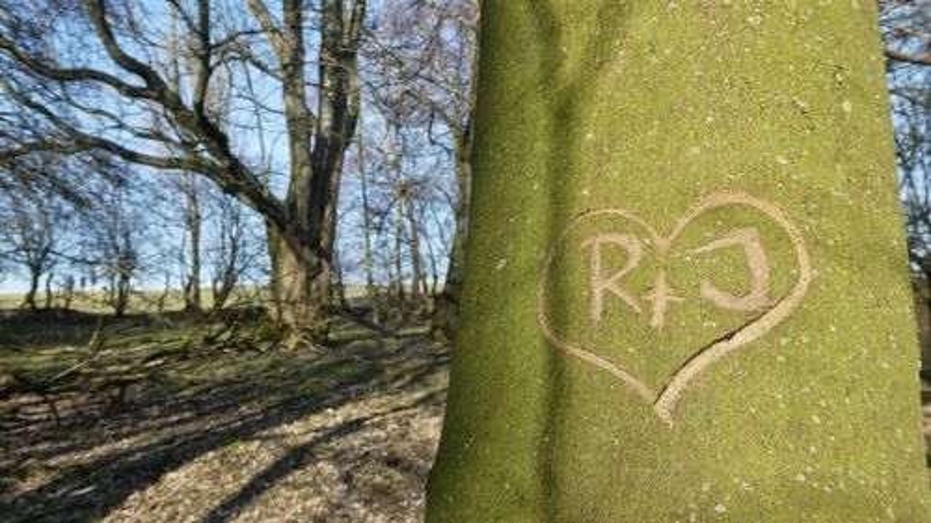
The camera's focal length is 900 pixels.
Q: If I'm looking through this camera, how far away is the letter r carving near (611, 280), in centimetres?
A: About 74.0 centimetres.
Q: Before the grasp: does the letter r carving near (611, 280) fit within a 5 centimetres grip aperture? Write 1 for yes and 0 for no.
A: 1
Q: Any idea how far the letter r carving near (611, 280) is from the carved heart near (708, 348), in centimetres?
A: About 9.5 centimetres.
Q: Give an estimate of the overall length of the letter r carving near (611, 280). [centimetres]
A: About 7.3 centimetres.
